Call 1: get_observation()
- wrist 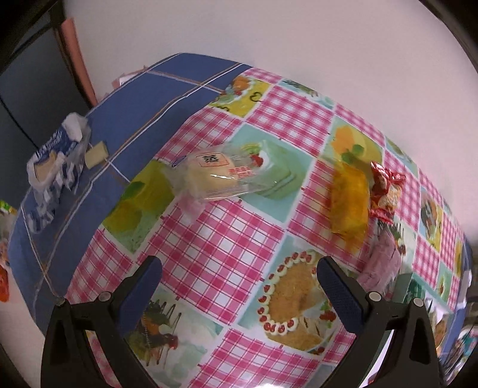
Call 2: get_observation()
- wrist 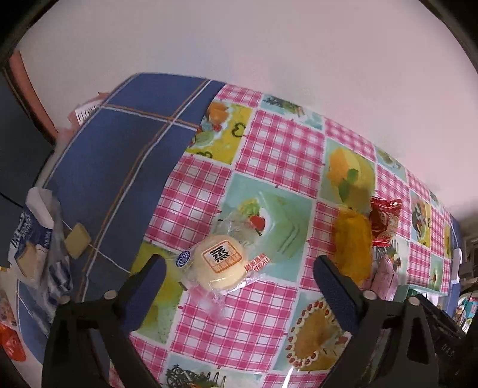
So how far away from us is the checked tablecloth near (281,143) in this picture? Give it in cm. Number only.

26

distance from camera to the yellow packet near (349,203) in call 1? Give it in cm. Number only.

18

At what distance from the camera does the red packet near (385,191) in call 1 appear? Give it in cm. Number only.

18

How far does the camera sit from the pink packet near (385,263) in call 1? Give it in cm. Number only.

16

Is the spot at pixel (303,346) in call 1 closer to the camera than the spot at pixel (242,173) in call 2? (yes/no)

yes

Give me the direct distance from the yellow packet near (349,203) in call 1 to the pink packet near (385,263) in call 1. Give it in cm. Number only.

9

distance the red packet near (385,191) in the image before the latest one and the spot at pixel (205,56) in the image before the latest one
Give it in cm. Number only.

50

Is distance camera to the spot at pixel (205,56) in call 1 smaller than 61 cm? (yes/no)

yes

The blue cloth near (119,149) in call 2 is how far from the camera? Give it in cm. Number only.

24

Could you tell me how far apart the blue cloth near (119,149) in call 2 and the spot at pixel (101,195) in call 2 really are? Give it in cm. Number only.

8

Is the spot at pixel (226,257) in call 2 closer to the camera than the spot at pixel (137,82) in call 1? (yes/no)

yes

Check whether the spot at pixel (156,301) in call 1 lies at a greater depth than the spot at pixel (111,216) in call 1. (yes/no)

no

